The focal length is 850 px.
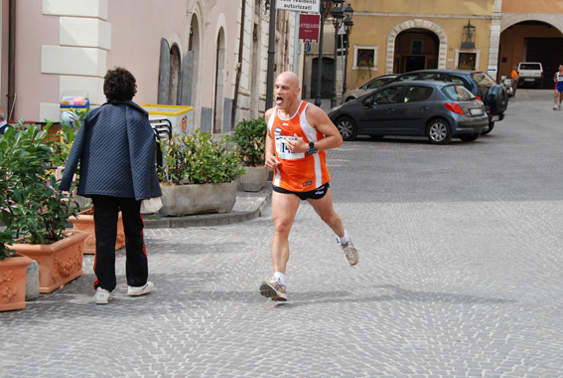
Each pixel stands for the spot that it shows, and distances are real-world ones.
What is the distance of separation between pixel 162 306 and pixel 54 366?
1.45m

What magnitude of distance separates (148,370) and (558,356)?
2367mm

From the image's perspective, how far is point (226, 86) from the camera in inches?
894

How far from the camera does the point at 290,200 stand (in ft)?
20.9

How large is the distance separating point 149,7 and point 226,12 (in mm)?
7369

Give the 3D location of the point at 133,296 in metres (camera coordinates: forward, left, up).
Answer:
(6.32, 1.09, -0.80)

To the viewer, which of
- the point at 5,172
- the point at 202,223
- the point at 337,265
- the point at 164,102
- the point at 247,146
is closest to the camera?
the point at 5,172

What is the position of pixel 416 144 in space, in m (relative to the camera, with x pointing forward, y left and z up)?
(21.06, -3.33, 1.09)

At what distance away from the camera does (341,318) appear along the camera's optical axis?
5.70 m

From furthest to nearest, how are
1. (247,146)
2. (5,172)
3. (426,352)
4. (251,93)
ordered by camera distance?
(251,93)
(247,146)
(5,172)
(426,352)

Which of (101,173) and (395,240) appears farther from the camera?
(395,240)

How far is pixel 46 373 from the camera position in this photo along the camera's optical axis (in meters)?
4.51

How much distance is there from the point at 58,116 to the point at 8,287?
6521mm

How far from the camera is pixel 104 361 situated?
4.72 m

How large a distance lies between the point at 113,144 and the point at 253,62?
21750mm

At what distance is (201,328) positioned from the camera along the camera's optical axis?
543 centimetres

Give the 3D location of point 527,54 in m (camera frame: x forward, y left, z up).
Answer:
(59.67, -17.24, 9.42)

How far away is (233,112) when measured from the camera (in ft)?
82.0

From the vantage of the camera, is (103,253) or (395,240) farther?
(395,240)

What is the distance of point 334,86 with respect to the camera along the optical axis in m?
32.6

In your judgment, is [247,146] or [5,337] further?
[247,146]

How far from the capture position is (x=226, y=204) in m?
10.1

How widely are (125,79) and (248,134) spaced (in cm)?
642
